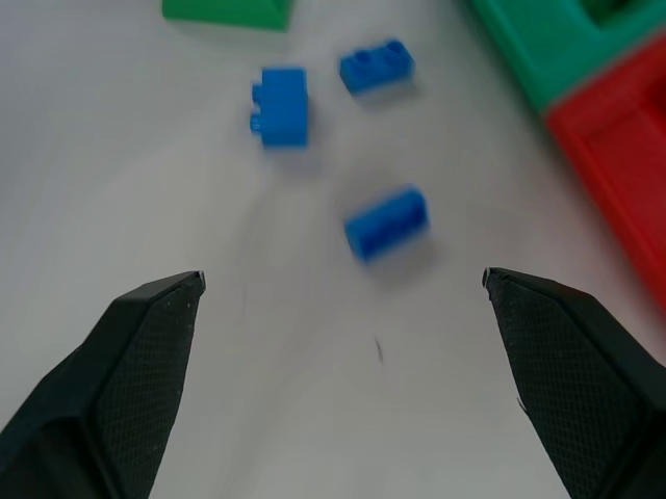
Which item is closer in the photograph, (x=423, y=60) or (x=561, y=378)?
(x=561, y=378)

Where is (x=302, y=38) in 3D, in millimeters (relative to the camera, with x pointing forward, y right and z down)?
(205, -13, -105)

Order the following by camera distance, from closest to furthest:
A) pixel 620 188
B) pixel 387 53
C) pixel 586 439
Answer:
pixel 586 439, pixel 620 188, pixel 387 53

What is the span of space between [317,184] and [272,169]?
2.1cm

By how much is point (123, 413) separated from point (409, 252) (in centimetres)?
12.1

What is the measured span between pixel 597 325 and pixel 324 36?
0.187 meters

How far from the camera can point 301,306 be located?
0.155 m

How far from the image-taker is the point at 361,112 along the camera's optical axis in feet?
0.616

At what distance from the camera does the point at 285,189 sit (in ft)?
0.571

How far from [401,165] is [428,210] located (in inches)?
0.94

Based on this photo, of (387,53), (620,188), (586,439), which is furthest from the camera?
(387,53)

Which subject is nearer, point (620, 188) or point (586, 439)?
point (586, 439)

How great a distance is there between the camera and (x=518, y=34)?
17.4cm

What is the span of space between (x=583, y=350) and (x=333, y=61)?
0.175 m

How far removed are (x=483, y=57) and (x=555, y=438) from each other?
18.0 centimetres

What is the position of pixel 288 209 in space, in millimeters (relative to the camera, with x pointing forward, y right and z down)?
(171, -16, -16)

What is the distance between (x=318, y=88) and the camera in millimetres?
193

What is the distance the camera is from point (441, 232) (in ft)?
0.540

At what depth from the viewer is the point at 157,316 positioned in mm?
73

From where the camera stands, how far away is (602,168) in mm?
152

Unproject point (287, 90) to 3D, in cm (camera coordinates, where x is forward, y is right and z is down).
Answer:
(17.4, -1.7, -6.7)

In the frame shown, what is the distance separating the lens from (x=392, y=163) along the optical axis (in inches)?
7.00

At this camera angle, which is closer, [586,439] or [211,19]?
[586,439]
